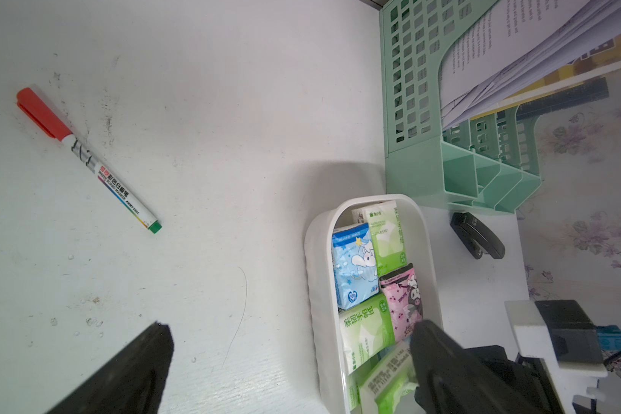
[request] side-to-side offset of the box seen at (314, 299) from fingertips
Use cm. Leave out the unit. Count right as positive.
[reply] +2.4
[request] left/right distance from the fingertips to the red-capped marker seen at (88, 157)
Use cm. Leave out the unit. Positive means right.
[reply] -17.1
[request] Where is the red-capped marker seen at (88, 157) vertically relative to where my hand is pointing, in the wrist camera image? Use cm. Leave out the unit. Positive means up.
[reply] +1.4
[request] Could you estimate how far the box seen at (314, 299) is from the camera? Use cm. Leave out the unit.
[reply] 28.8
[request] From the tips of the fingers, how far forward along the approach axis is the red-capped marker seen at (88, 157)? Use cm. Leave out the unit.
[reply] 13.9
